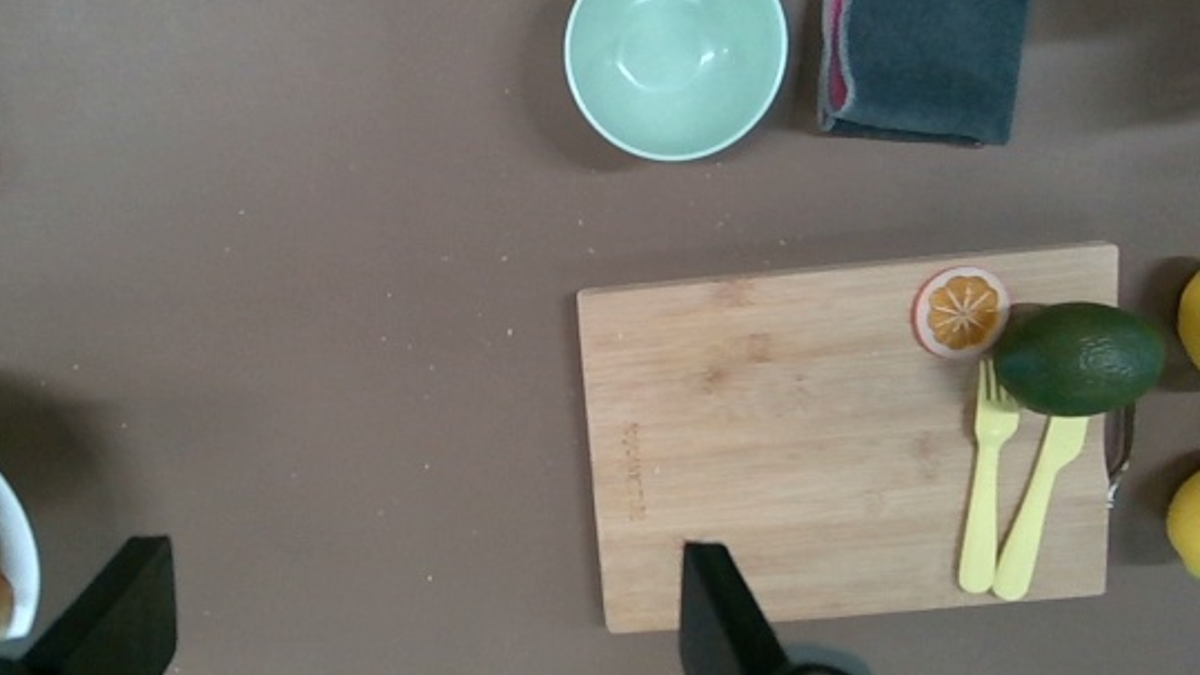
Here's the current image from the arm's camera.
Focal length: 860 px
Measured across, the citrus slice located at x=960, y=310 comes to 5.6 cm.
